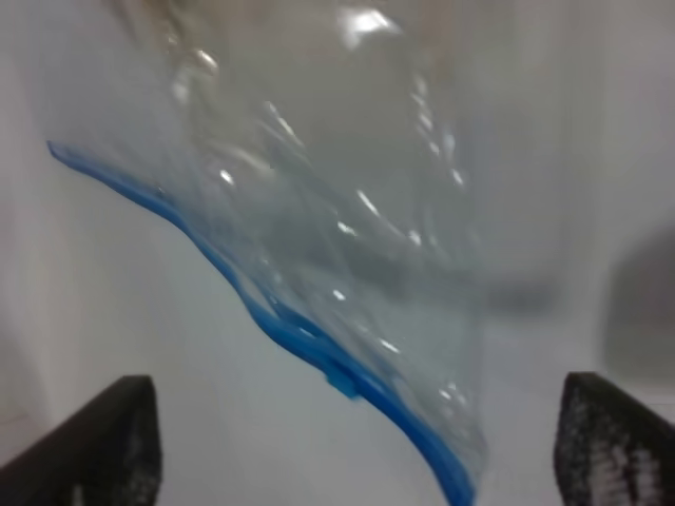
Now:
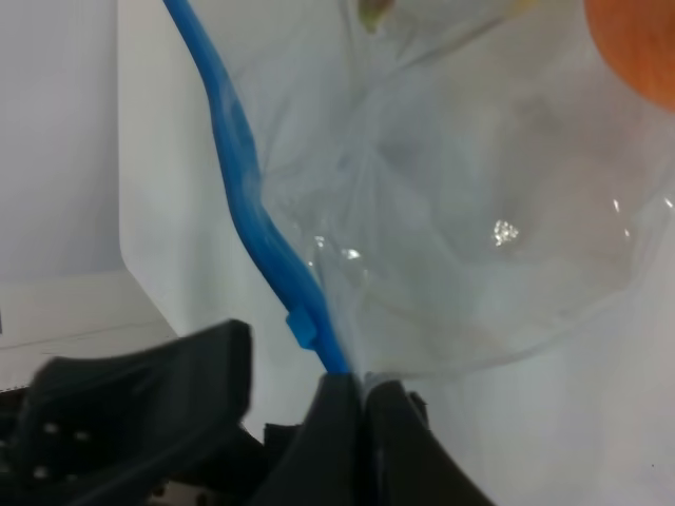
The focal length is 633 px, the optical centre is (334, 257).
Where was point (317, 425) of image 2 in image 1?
on the gripper
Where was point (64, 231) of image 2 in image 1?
out of view
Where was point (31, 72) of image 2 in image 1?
out of view
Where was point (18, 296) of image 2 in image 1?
out of view
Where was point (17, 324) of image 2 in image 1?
out of view
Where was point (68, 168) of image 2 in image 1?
out of view
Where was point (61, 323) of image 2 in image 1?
out of view
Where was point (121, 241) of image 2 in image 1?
out of view
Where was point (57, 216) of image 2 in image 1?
out of view
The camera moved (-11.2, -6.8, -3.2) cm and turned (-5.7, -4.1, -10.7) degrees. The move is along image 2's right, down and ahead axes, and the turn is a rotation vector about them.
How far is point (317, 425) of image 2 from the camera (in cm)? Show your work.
Same point in image 1: it moves with the camera, so can't triangulate
Depth by eye ~ 9.5 cm
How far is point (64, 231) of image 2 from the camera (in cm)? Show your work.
Same point in image 1: out of view, so can't triangulate
Depth by eye ~ 79.6 cm
